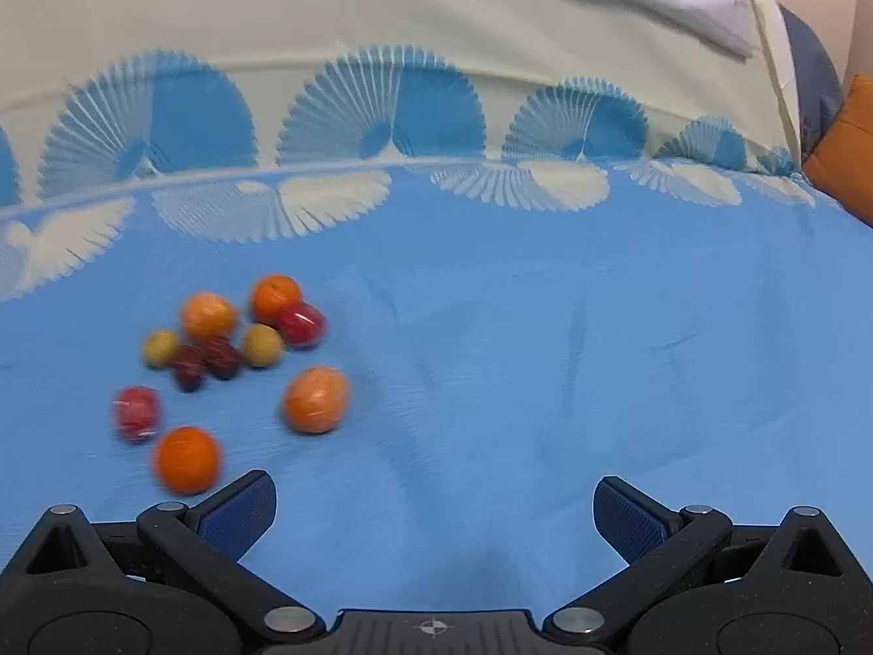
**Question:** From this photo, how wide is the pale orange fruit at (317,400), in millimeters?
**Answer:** 38 millimeters

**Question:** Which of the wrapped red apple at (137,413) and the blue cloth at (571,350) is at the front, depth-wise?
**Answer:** the wrapped red apple

